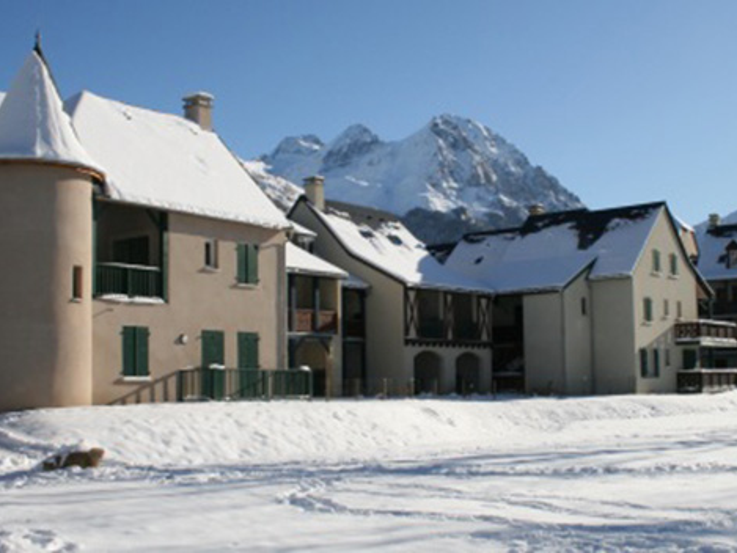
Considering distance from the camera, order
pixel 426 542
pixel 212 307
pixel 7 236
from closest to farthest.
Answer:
1. pixel 426 542
2. pixel 7 236
3. pixel 212 307

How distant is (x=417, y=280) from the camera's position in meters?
45.6

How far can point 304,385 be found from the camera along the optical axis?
33096 millimetres

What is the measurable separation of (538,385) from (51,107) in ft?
84.9

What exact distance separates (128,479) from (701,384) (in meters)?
35.3

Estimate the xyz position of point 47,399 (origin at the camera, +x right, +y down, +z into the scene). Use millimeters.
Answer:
(-7145, 2753, 25511)

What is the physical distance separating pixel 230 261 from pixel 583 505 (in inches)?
778

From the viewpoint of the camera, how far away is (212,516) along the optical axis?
1353 cm

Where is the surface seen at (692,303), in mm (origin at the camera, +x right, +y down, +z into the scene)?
(15191, 1292, 52519)

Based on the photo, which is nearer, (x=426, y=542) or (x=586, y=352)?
(x=426, y=542)

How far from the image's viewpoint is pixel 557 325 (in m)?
46.7

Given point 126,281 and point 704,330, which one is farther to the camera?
point 704,330

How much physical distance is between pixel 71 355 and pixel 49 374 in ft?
2.21

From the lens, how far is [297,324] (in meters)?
39.2

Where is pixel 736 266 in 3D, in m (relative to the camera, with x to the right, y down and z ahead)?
(20.38, -0.57, 61.95)

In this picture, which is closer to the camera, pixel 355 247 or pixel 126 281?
pixel 126 281

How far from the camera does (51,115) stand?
26978 mm

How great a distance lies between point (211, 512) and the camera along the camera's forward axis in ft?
45.2

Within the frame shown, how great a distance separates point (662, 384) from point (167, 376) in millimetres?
25923

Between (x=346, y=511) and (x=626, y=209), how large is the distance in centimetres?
3956

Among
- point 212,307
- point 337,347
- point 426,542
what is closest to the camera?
point 426,542

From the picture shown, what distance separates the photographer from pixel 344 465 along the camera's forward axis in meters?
20.5

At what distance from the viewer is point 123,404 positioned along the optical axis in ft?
93.3
